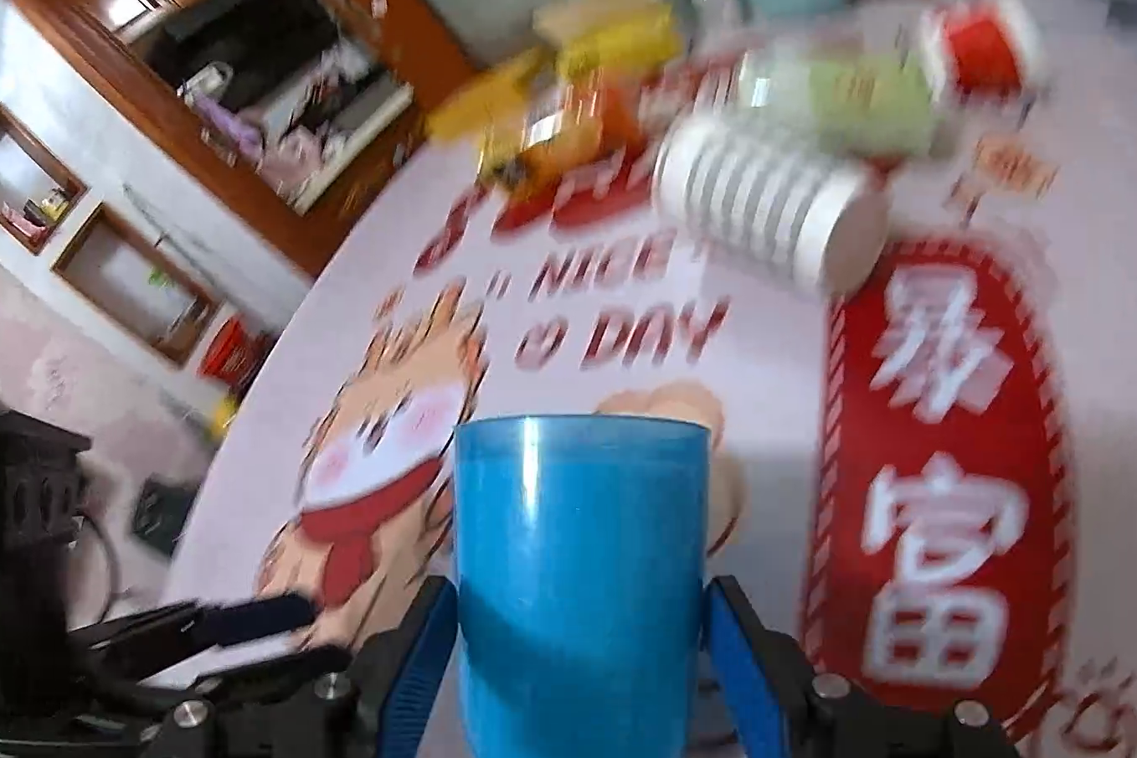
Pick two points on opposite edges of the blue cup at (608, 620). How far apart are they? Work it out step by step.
True size ≈ 5.7 cm
Opposite edges: (459, 617), (700, 623)
Size in the image = √((700 − 459)² + (623 − 617)²) = 241 px
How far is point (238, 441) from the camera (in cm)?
49.2
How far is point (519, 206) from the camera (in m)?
0.387
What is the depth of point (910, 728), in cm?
6.7
